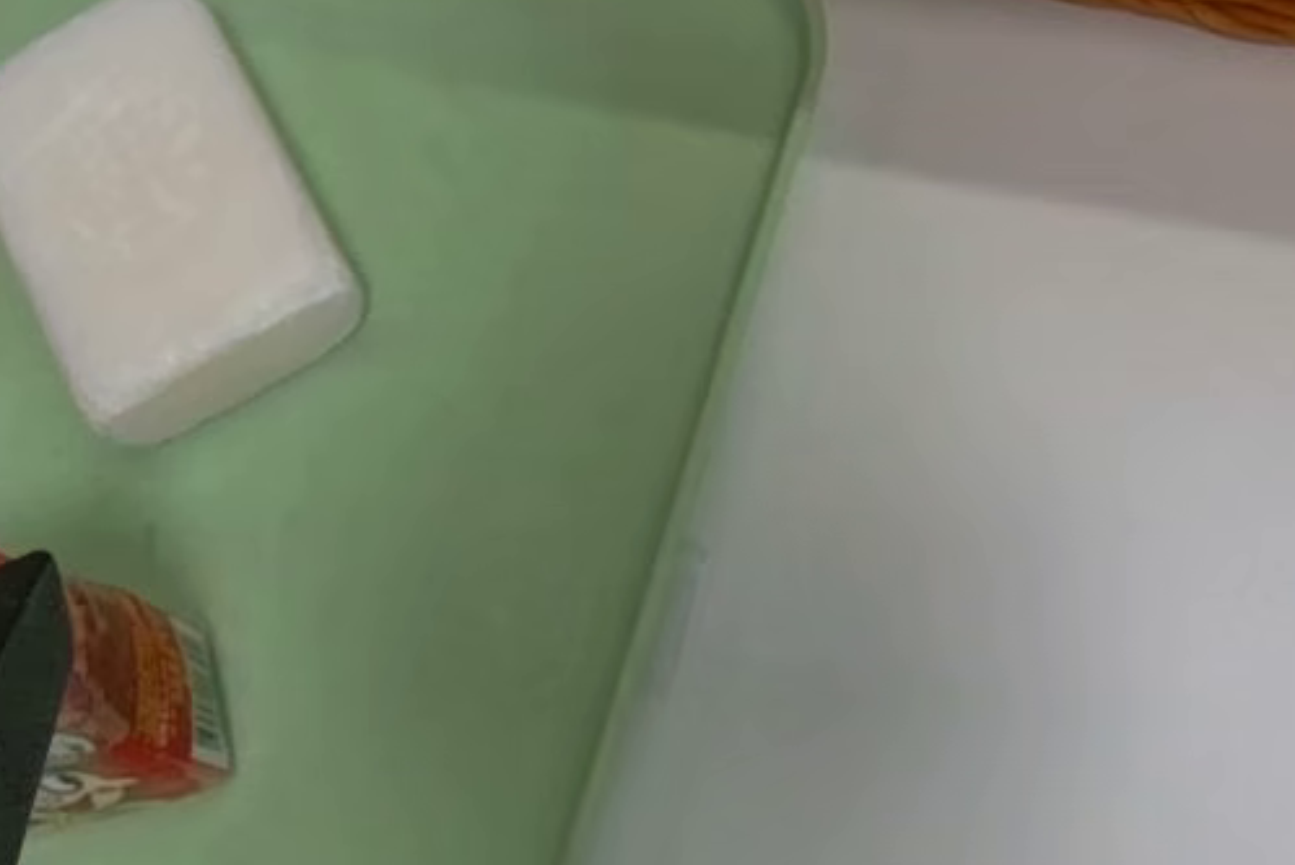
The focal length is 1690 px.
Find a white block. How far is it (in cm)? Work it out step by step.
Position in the image: (193, 287)
Endpoints: (51, 33), (247, 399)
Size in the image = √((247 − 51)² + (399 − 33)²) = 415 px
Physical size ≈ 8.8 cm
Depth = focal length × physical size ÷ size in the image = 1690 × 8.8 ÷ 415 = 35.8 cm
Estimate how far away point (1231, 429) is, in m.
0.31
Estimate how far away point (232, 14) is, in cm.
37.4
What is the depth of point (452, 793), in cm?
32.4
